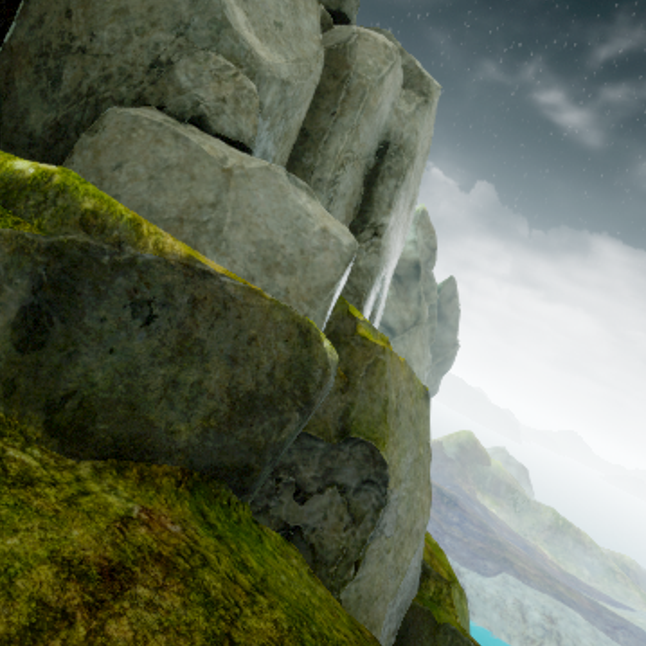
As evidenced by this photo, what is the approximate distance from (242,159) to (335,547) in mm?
7277

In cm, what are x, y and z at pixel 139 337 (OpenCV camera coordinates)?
(-96, 6, 296)

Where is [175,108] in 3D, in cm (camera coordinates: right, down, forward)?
(-218, -316, 802)

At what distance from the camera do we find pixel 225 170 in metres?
7.67

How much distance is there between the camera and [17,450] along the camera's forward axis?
8.12ft

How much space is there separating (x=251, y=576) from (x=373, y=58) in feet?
42.1

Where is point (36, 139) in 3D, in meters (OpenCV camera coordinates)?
(-4.62, -2.97, 8.70)

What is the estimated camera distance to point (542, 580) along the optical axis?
57.2 metres

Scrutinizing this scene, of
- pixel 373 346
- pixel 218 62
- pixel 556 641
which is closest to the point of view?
pixel 218 62

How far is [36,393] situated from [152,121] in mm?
5942

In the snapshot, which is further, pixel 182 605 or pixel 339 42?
pixel 339 42

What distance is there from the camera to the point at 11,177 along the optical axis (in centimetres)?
267

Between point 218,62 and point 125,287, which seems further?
point 218,62

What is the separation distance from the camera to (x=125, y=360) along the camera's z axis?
2.92 m

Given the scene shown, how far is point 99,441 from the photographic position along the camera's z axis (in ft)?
9.34

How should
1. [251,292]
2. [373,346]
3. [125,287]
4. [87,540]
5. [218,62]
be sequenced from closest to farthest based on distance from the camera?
1. [87,540]
2. [125,287]
3. [251,292]
4. [218,62]
5. [373,346]

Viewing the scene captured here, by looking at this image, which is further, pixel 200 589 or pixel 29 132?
pixel 29 132

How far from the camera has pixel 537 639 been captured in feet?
162

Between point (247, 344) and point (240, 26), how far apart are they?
756cm

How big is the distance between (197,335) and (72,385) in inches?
26.6

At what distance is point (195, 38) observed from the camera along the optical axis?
332 inches

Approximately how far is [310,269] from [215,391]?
4.87 meters

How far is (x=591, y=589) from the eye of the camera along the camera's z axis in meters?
68.6
